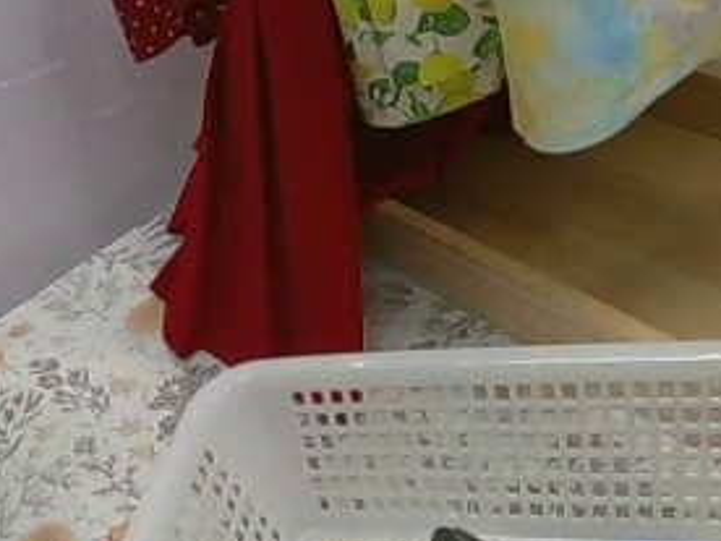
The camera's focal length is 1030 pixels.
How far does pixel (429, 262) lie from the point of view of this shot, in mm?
698 millimeters

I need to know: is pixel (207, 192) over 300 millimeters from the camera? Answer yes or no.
Yes

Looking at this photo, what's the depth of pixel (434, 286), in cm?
71.1 centimeters

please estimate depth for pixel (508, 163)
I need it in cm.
80.5 centimeters

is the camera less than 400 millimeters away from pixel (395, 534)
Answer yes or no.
No

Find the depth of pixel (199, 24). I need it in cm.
69.5 centimeters

